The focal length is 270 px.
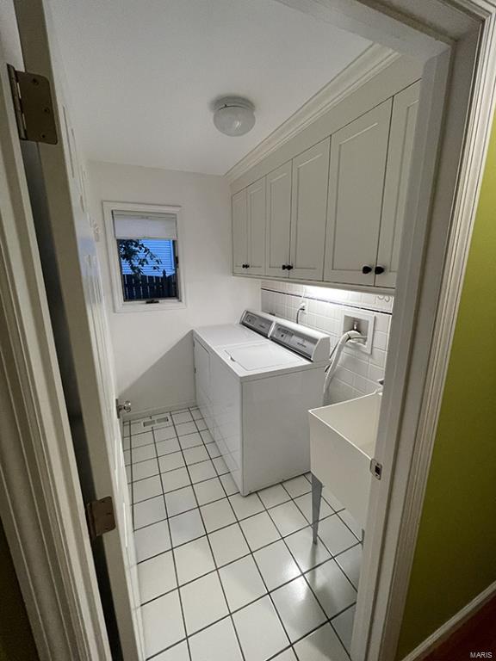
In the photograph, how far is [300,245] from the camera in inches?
65.7

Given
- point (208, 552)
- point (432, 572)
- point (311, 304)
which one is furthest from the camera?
point (311, 304)

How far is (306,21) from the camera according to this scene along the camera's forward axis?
3.10ft

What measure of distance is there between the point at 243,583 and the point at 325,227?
6.34 ft

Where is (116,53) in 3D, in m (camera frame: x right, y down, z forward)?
(-0.54, -1.13, 1.10)

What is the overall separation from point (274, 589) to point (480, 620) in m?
0.94

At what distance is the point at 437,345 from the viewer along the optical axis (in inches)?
27.6

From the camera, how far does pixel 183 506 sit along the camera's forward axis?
1.84 meters

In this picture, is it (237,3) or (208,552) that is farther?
(208,552)

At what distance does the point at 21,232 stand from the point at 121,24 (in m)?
1.13

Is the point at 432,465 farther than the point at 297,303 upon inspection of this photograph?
No

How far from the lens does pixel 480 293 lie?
75cm

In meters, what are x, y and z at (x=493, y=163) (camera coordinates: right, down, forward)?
(0.60, -0.41, 0.66)

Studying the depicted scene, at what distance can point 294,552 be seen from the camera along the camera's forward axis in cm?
153

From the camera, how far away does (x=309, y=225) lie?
1582 mm

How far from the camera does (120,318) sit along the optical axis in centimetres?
259

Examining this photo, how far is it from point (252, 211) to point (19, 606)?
234cm

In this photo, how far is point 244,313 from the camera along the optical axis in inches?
118

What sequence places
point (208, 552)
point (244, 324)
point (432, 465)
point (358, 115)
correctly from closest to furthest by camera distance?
point (432, 465)
point (358, 115)
point (208, 552)
point (244, 324)

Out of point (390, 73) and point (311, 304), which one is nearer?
point (390, 73)

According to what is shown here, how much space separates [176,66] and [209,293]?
1.85 meters

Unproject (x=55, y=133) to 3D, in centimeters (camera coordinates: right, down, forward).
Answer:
(-31, -32, 43)

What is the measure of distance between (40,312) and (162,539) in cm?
179
